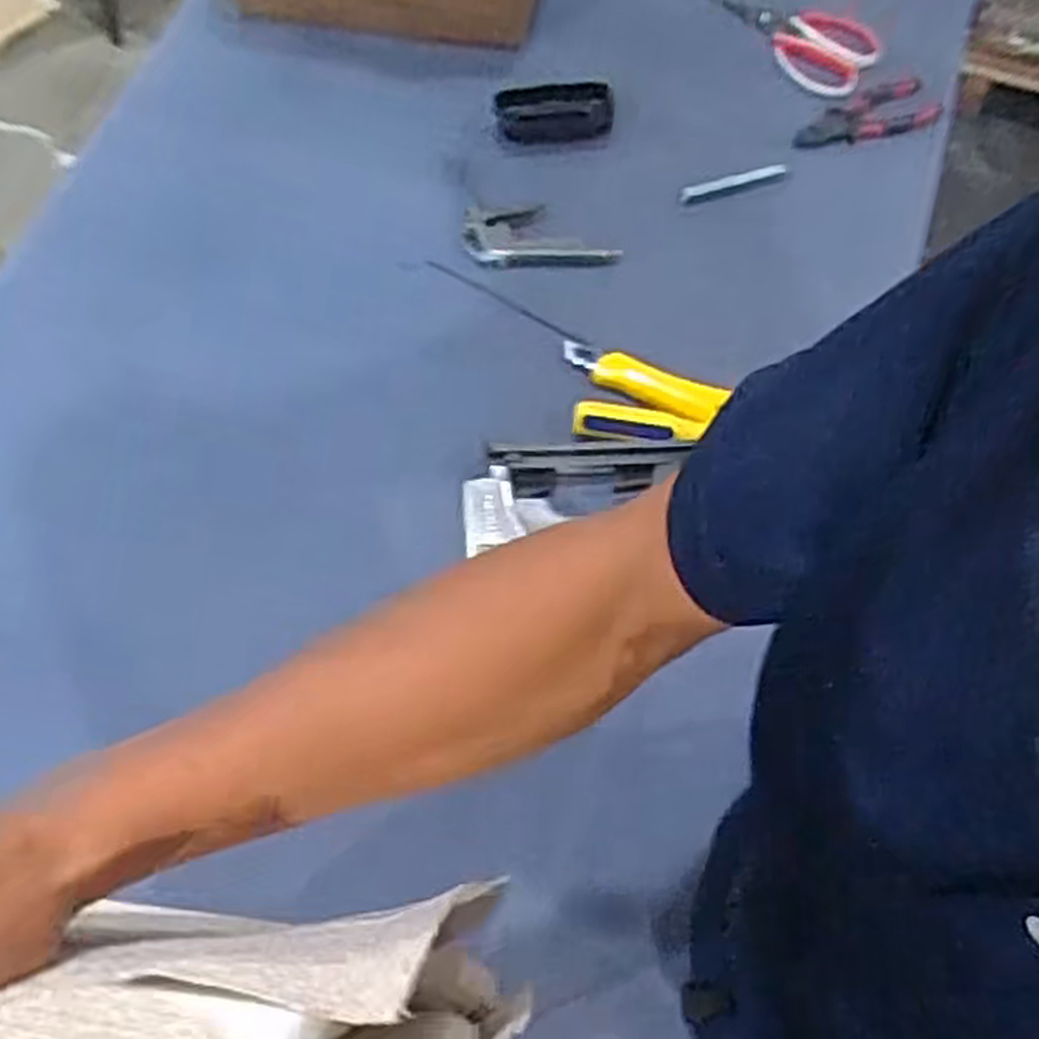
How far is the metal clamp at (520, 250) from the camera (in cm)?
87.6
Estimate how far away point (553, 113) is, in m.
0.895
